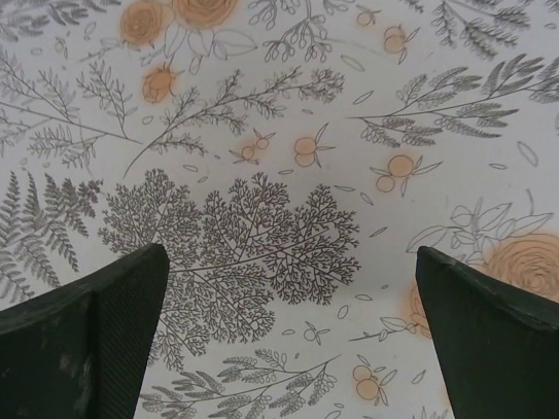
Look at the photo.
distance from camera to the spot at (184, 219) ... 22 cm
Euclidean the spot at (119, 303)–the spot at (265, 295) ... 10 cm
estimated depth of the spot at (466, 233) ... 18 cm
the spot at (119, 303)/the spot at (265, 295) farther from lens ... The spot at (265, 295)
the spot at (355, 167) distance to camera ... 20 cm
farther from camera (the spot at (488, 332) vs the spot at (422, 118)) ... The spot at (422, 118)
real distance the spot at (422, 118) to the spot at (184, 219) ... 13 cm
